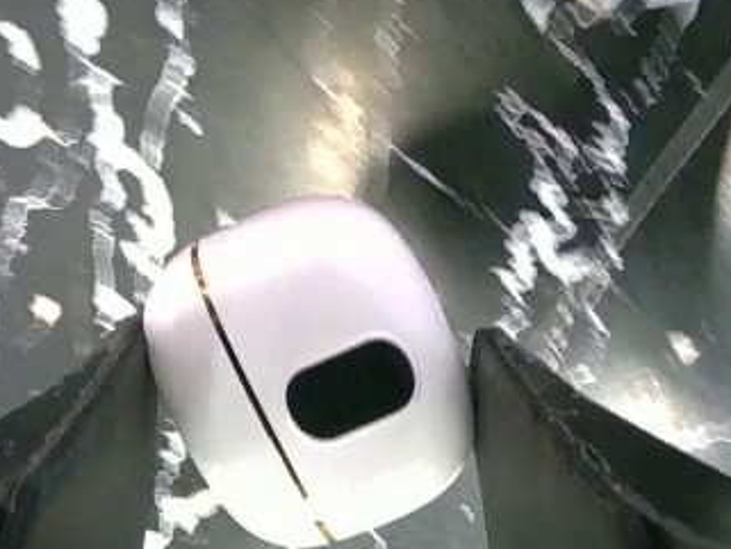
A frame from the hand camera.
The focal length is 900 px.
### Compare the depth of the surface at (x=210, y=518) and the surface at (x=729, y=493). Which is farther?
It would be the surface at (x=210, y=518).

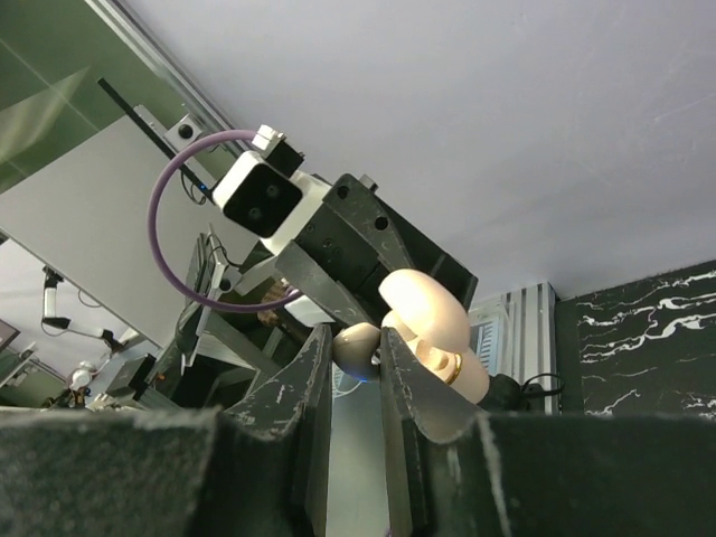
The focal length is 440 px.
### Compare the depth of the surface at (x=554, y=191) and the surface at (x=374, y=344). Which is farther?
It would be the surface at (x=554, y=191).

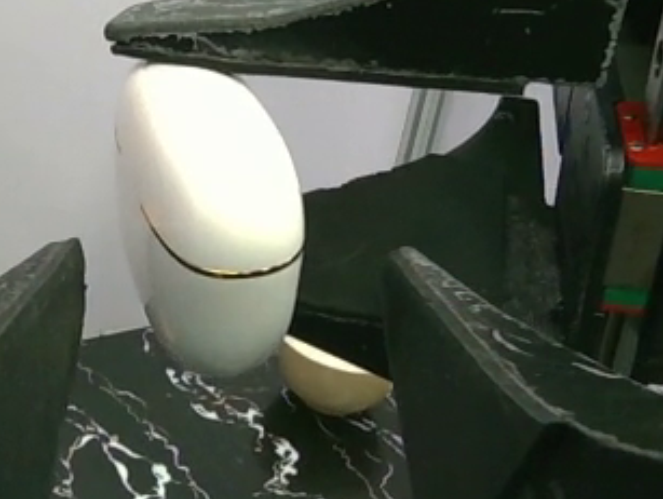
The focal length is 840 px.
### Compare the depth of the surface at (x=16, y=348) and the surface at (x=340, y=316). Which is farther?
It would be the surface at (x=340, y=316).

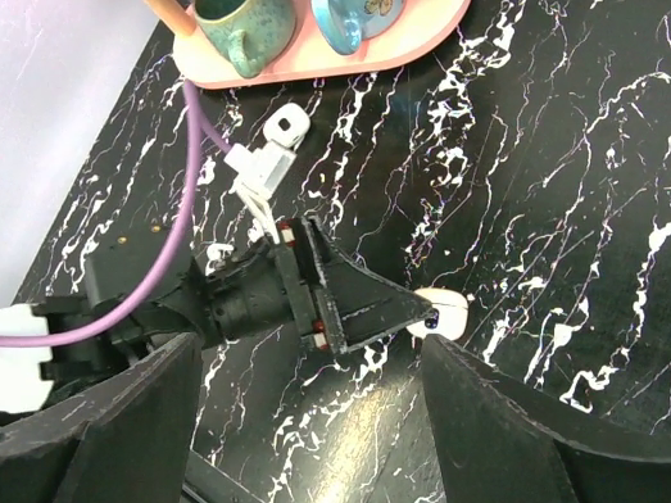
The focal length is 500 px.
### Compare the depth of the surface at (x=431, y=135) and the surface at (x=288, y=238). Which is farther?
It would be the surface at (x=431, y=135).

